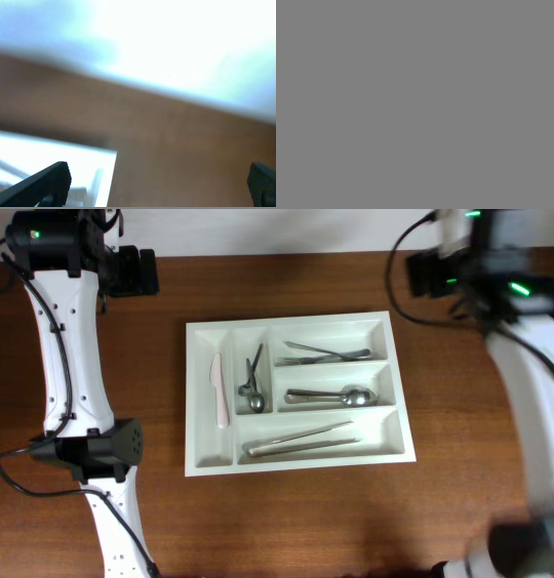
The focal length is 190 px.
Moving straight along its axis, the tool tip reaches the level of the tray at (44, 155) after 188mm.
